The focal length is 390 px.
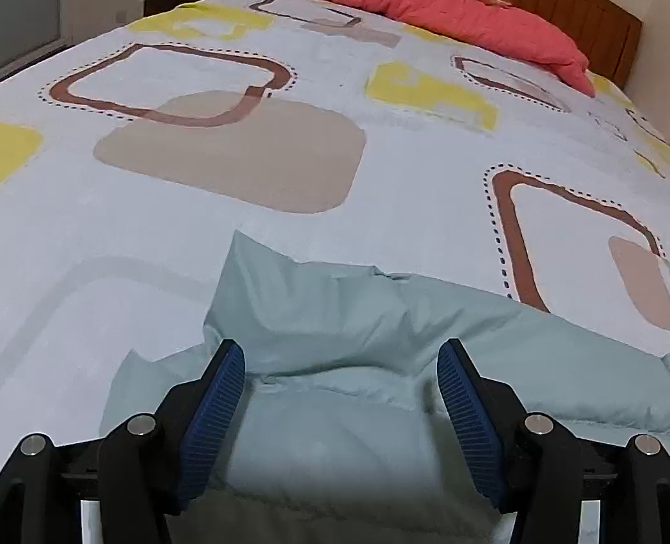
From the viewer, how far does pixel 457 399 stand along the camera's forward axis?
0.332 ft

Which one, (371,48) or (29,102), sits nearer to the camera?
(29,102)

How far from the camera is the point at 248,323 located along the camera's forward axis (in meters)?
0.153

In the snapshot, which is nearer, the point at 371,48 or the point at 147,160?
the point at 147,160

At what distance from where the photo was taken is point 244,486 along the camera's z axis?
0.391 feet

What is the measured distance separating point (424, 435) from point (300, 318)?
2.63 inches

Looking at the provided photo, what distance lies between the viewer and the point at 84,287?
16.7 cm

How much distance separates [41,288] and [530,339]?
0.774 feet

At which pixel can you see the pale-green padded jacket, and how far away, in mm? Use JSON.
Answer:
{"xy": [566, 368], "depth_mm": 156}

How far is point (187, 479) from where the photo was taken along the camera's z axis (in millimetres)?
68

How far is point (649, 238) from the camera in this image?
0.356m

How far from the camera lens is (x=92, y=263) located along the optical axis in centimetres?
17.8

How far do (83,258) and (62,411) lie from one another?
86 millimetres

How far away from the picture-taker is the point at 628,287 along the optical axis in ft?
0.923

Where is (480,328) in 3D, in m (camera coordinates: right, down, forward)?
(0.063, 0.025, 0.164)

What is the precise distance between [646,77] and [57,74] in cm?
178.5

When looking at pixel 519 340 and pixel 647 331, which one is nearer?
pixel 519 340

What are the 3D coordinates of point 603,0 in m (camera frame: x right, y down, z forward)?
(1.065, -1.058, 1.015)
